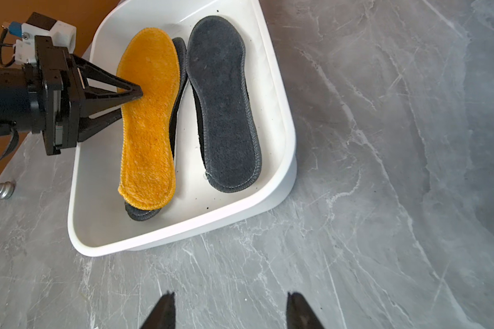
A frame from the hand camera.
Which of the fleecy orange insole @ (148, 113) or the dark grey insole @ (141, 212) survives longer if the picture is cropped downward from its top?
the dark grey insole
Coming at the fleecy orange insole @ (148, 113) from the side nearest the gripper: is that from the left or right in the image?
right
If you pan a magnifier downward starting at the photo's top edge, which of the fleecy orange insole @ (148, 113) or the dark grey insole @ (141, 212) does it pass over first?
the fleecy orange insole
